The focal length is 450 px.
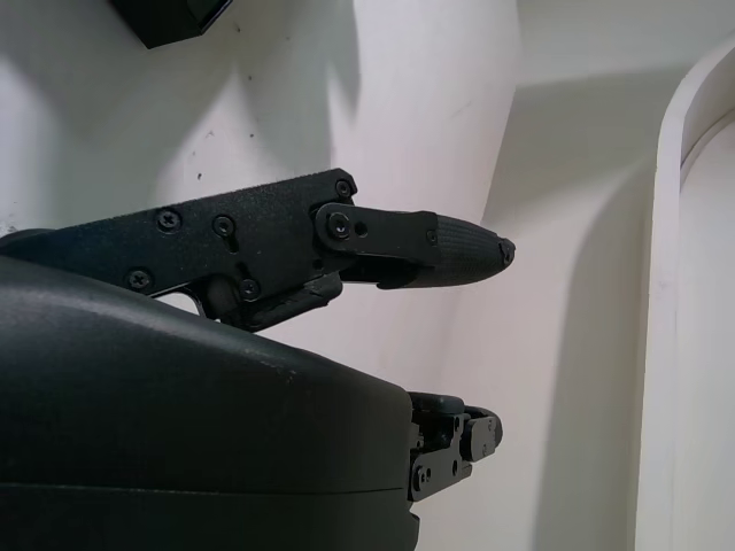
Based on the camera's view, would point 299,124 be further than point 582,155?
No

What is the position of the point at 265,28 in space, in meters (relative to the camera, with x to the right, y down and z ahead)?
(-0.069, -0.154, 0.278)

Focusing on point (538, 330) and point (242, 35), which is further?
point (538, 330)

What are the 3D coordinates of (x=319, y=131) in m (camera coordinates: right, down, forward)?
(-0.043, -0.109, 0.338)

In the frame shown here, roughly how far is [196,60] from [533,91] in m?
1.261

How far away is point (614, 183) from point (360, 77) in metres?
0.929

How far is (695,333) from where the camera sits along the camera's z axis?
0.842m

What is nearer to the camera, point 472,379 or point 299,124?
point 299,124

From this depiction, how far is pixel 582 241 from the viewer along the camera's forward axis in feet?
3.524

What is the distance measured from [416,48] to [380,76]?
8.9 cm

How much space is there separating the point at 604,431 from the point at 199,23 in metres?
1.003

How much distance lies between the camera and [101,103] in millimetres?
196

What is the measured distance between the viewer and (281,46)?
0.959ft

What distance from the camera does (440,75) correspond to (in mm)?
530

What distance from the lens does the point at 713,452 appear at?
76.3 centimetres

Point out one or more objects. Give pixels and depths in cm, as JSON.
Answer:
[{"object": "box", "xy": [173, 17], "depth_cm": 18.8}]

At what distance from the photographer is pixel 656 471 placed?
0.609 m

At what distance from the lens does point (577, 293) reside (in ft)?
3.409
